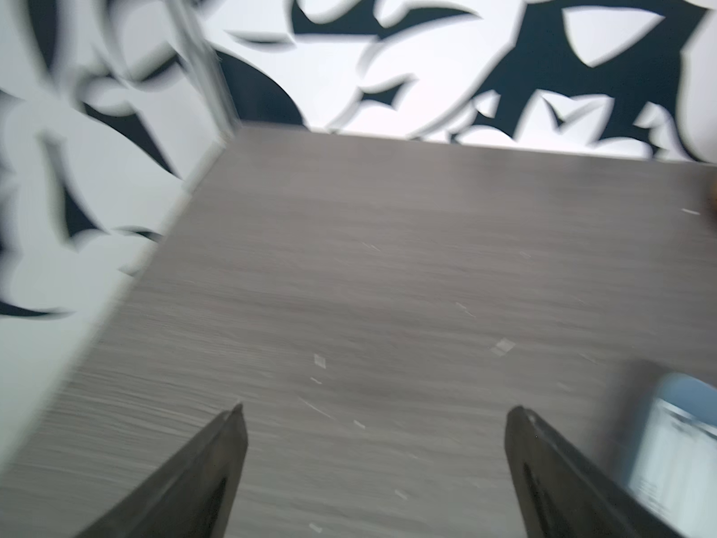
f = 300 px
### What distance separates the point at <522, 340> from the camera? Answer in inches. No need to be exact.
12 in.

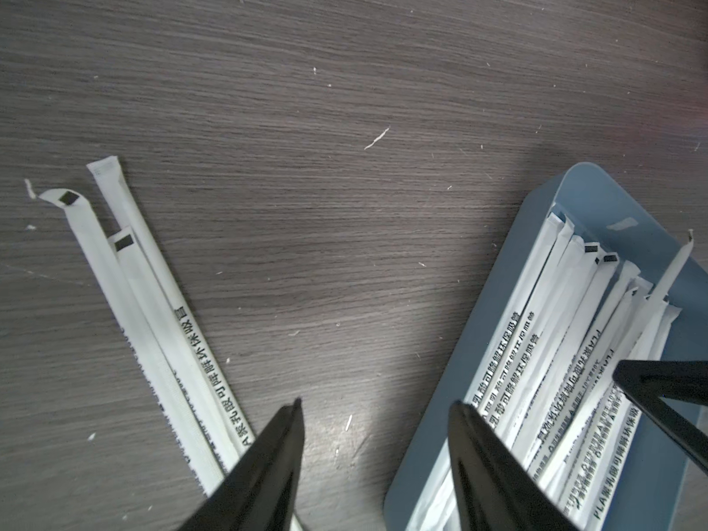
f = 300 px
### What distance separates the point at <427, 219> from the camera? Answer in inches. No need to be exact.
8 in.

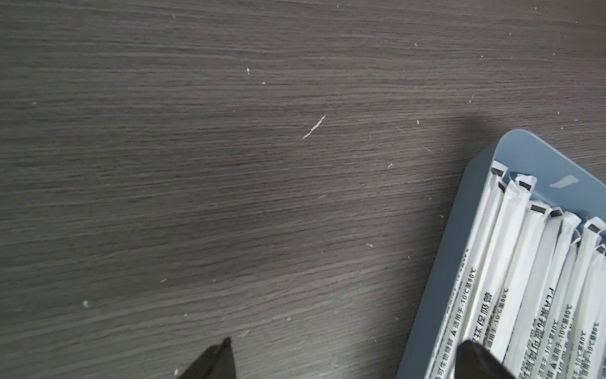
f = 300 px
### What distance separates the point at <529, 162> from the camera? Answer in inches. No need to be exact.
8 in.

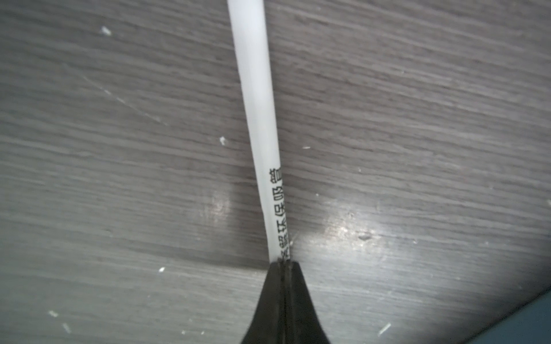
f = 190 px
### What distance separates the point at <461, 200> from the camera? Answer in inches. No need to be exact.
4 in.

